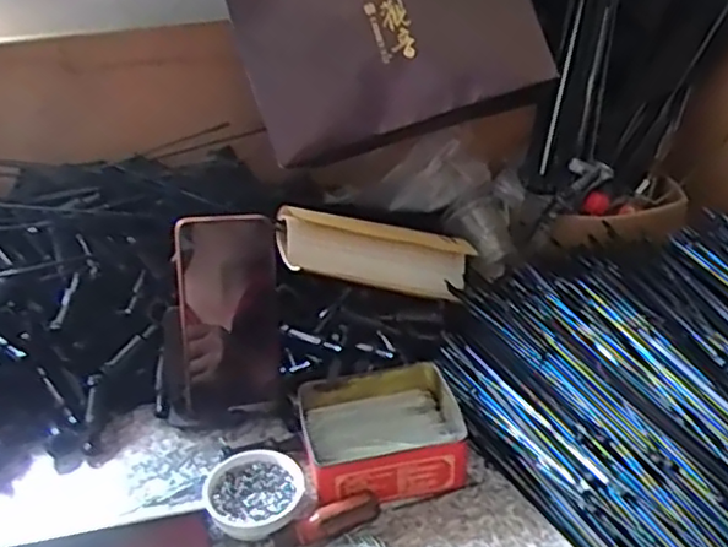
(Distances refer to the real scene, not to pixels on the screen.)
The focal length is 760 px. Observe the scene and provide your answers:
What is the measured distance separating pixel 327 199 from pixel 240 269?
22.36 inches

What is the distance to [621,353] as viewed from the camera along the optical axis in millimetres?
603

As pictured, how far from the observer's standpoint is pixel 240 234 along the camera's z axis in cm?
126.3

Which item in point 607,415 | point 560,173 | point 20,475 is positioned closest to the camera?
point 607,415

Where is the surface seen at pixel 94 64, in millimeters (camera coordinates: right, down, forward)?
(-282, -219, 801)

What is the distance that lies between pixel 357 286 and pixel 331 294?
1.24 inches

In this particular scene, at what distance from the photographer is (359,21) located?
29.33 inches

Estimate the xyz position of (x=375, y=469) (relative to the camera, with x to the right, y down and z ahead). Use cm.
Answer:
(0.9, 14.7, 57.5)

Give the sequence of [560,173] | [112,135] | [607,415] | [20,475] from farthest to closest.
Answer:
[112,135], [560,173], [20,475], [607,415]

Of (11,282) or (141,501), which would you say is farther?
(11,282)

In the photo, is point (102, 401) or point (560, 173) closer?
point (102, 401)

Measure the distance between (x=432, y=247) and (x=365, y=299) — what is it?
110mm

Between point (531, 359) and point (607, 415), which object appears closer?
point (607, 415)

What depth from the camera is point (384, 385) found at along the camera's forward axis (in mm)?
663

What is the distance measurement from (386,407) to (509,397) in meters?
0.105

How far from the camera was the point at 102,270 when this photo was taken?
73.3 cm

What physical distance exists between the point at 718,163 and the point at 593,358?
0.349 m

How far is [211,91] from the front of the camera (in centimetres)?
93.3

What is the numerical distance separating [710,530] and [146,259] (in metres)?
0.535

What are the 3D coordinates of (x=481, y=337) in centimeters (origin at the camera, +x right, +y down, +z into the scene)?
(11.2, 6.1, 72.9)

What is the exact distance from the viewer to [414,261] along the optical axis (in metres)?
0.797

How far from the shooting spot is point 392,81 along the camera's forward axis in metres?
0.729

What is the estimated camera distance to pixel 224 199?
0.839 meters
